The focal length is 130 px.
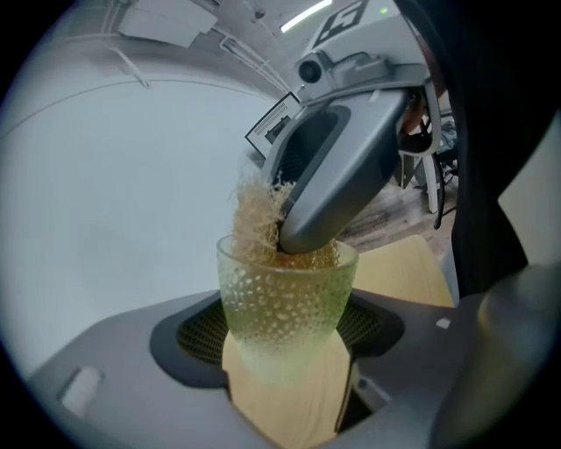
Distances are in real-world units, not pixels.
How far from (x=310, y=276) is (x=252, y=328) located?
4.0cm

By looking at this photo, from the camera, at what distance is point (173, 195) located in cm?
43.4

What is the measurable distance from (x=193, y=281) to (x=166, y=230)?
0.201m

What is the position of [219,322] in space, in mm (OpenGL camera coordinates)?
(-36, -58, -63)

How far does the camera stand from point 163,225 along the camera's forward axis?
37.5cm

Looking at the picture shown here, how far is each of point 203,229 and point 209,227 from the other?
2.5 centimetres

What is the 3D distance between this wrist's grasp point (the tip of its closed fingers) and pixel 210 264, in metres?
0.456

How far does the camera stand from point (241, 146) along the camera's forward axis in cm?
89.6

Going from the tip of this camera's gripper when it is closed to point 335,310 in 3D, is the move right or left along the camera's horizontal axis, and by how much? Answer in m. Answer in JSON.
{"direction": "right", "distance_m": 0.018}

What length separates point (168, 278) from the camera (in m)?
0.331

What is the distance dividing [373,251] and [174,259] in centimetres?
58.0

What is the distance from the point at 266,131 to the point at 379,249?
34.10 inches

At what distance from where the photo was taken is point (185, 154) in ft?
1.710

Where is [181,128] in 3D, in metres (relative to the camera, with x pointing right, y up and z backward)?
(-0.546, 0.533, -0.538)

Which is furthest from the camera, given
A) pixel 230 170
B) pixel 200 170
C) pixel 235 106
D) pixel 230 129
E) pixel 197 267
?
pixel 235 106

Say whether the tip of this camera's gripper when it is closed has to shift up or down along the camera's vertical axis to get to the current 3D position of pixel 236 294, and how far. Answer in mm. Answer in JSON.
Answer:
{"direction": "up", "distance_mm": 23}

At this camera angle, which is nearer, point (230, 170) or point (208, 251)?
point (208, 251)

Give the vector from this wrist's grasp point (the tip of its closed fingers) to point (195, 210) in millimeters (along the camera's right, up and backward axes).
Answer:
(-355, 108, -380)

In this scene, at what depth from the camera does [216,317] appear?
61 mm

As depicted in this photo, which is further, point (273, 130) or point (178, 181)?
point (273, 130)

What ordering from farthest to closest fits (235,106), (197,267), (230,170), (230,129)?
(235,106), (230,129), (230,170), (197,267)

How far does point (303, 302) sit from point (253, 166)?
1008 mm

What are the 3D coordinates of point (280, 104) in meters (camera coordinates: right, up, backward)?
(0.000, 0.704, -0.623)

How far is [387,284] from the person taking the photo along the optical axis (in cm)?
19.3

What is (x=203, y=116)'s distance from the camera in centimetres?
69.5

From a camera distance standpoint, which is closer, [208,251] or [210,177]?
[208,251]

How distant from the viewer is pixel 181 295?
340mm
